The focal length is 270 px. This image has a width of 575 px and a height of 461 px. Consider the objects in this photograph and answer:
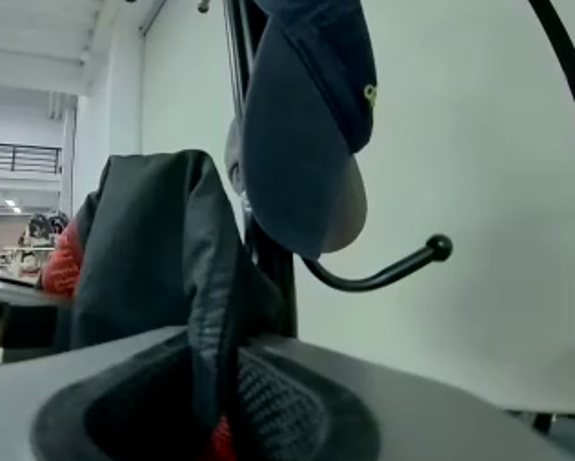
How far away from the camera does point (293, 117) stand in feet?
0.454

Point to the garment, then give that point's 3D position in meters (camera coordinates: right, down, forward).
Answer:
[159,245], at (-0.051, 0.007, 0.102)

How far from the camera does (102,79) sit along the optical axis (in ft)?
5.404

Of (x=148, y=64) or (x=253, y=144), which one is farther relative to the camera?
(x=148, y=64)

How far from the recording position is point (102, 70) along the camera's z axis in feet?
5.756

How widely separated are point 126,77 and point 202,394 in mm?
1975

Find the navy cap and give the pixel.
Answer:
[313, 90]

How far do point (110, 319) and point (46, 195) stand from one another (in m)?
6.278

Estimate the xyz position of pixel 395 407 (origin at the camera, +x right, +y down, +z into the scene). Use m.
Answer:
(0.027, 0.042, 0.062)

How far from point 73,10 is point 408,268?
2.693 m

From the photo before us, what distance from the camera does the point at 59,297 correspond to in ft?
0.318

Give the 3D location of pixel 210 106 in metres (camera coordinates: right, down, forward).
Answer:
(-0.279, -0.470, 0.943)

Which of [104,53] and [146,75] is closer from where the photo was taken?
[146,75]

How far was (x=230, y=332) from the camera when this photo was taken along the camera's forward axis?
9.4 cm

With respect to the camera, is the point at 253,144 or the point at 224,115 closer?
the point at 253,144

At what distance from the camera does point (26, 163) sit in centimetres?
385.8

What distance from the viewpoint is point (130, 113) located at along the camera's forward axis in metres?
1.438

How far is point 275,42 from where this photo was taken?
5.04 inches

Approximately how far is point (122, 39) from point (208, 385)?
2.182 metres
